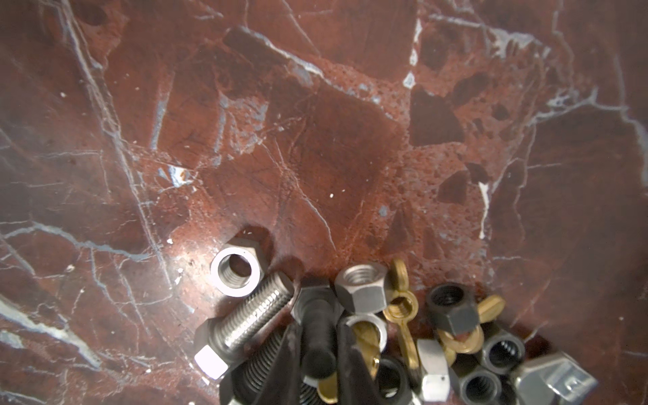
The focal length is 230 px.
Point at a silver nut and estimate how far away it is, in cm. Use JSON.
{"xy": [363, 284], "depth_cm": 9.8}
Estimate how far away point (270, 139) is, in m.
0.112
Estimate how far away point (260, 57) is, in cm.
10.7
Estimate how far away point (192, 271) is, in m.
0.122
